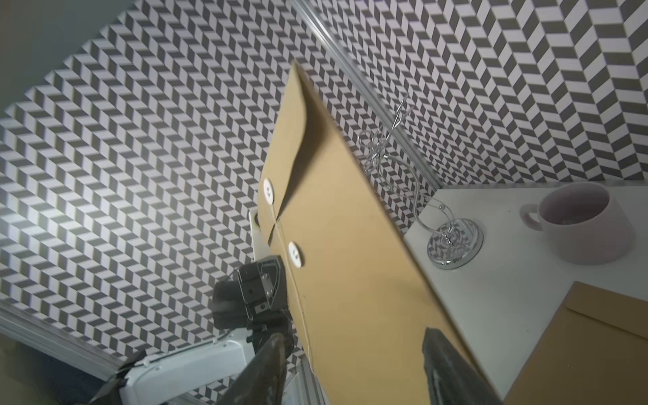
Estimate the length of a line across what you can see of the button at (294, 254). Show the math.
Real size: about 2.3 cm
Opposite edges: (290, 242), (298, 267)
Size in the image = sqrt((298 - 290)^2 + (267 - 242)^2) = 26 px
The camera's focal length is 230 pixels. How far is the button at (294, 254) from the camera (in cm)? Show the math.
Depth = focal length * real size / size in the image = 230 * 2.3 / 26 = 20.3 cm
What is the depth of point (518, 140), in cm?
49.8
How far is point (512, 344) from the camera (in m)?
0.36
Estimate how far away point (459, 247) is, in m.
0.56
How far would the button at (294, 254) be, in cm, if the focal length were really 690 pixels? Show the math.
Depth = focal length * real size / size in the image = 690 * 2.3 / 26 = 61.0 cm
